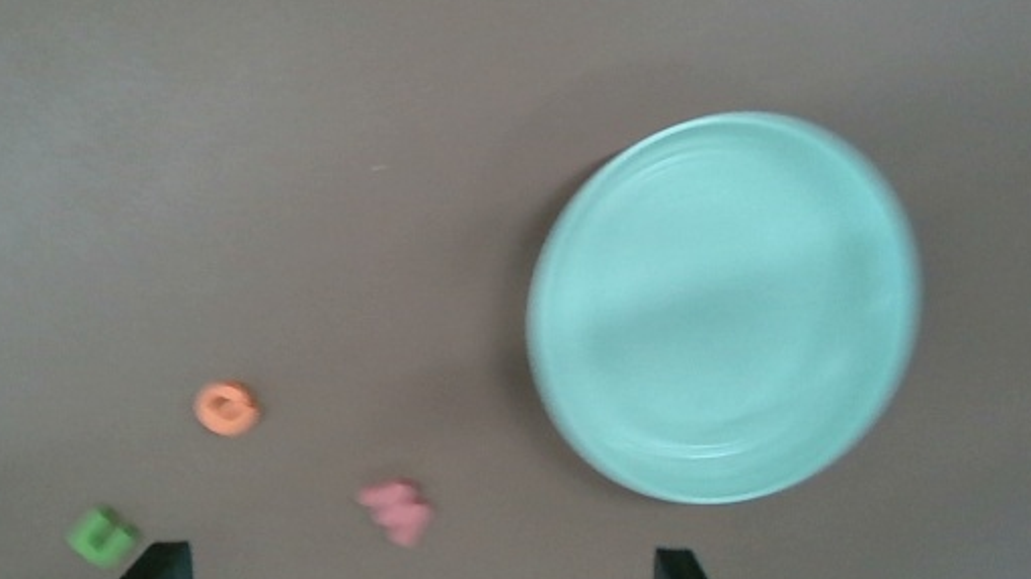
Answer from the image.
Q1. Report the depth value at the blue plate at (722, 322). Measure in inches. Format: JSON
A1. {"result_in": 16.3}

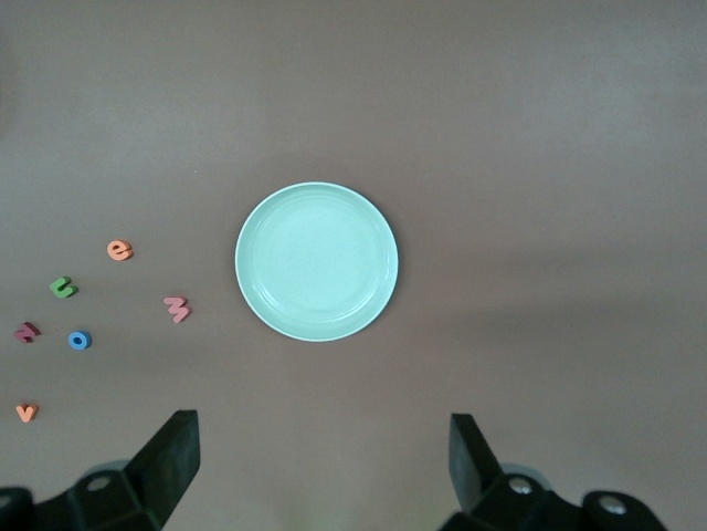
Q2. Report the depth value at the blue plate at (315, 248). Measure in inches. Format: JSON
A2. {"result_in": 21.2}

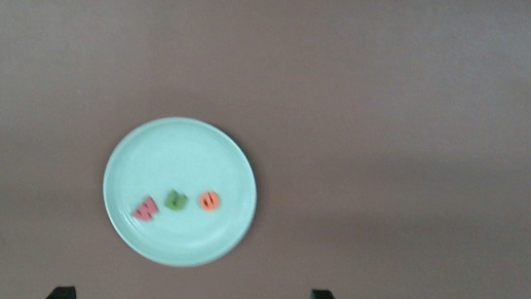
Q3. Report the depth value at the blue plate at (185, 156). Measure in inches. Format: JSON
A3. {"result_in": 20.7}

